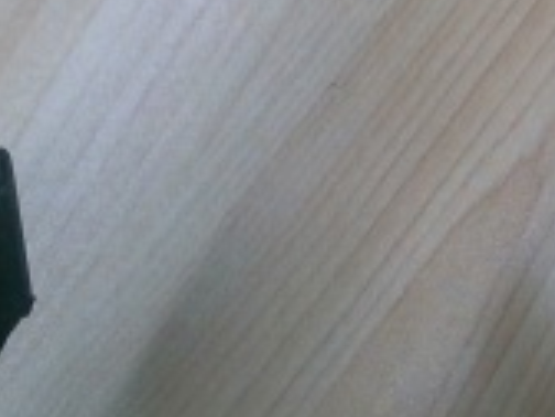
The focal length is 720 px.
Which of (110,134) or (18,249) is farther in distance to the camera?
(110,134)

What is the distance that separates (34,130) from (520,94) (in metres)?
0.091

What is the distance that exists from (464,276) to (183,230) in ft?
0.163

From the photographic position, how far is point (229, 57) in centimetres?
13.7

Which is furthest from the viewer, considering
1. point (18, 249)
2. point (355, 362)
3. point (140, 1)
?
point (140, 1)

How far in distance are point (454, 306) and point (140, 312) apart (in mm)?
53

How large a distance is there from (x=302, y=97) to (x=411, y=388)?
0.056 meters

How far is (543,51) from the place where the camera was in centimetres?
13.5

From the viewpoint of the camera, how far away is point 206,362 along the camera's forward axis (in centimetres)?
12.1

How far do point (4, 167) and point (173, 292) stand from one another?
0.044m

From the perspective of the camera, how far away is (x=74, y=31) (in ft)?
0.461

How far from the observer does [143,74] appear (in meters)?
0.137

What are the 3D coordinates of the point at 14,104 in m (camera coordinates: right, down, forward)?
(-0.049, -0.020, 0.137)

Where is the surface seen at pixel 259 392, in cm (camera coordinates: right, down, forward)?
(-0.3, 3.0, 11.9)

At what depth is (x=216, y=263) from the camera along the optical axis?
0.413 ft

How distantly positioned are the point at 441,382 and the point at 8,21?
0.106 meters

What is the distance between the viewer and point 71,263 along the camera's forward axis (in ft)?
0.417

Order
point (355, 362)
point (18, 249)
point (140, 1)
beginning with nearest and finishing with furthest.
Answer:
point (18, 249) < point (355, 362) < point (140, 1)

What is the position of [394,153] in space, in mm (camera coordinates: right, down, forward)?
(22, -10, 130)

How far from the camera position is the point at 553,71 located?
133 millimetres

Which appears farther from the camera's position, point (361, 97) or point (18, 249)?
point (361, 97)

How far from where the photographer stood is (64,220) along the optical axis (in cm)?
13.0

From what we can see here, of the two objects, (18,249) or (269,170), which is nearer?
(18,249)
